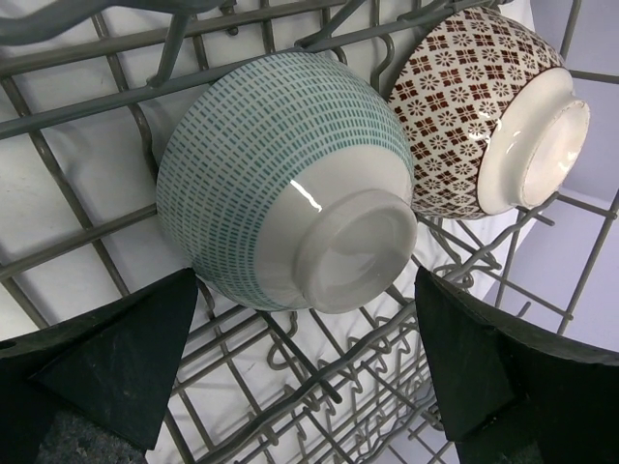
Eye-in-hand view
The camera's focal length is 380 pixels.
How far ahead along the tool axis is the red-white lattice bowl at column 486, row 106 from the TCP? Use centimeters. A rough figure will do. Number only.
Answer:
7
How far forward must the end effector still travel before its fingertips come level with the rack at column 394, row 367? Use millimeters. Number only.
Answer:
49
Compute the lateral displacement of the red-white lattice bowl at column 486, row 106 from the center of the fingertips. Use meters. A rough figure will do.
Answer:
right: 0.08
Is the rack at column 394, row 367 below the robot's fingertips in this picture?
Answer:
yes
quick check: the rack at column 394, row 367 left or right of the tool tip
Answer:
right
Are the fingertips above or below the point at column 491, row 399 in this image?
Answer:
above
